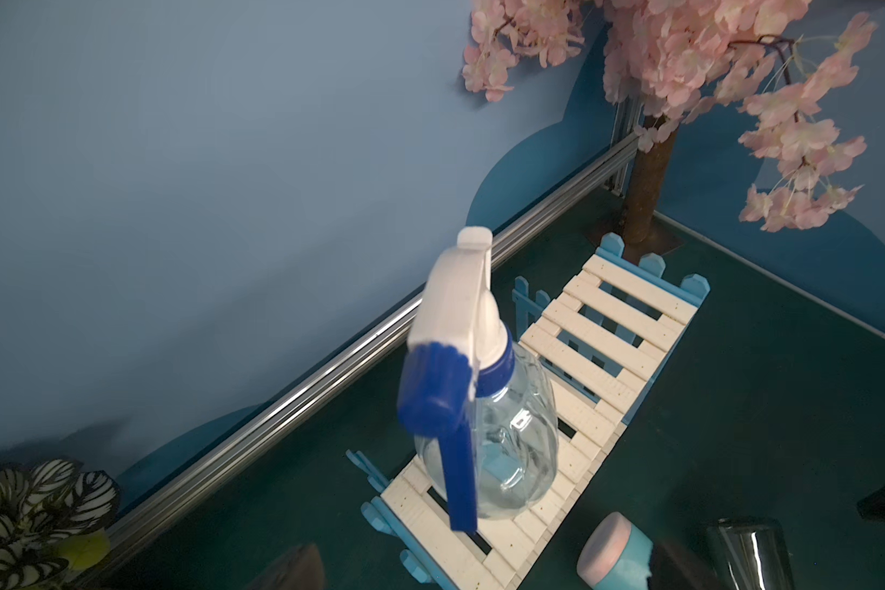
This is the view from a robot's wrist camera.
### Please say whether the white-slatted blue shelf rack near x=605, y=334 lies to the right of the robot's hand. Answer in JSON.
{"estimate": true}

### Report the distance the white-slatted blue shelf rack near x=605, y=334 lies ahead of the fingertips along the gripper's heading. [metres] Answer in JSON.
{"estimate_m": 0.211}

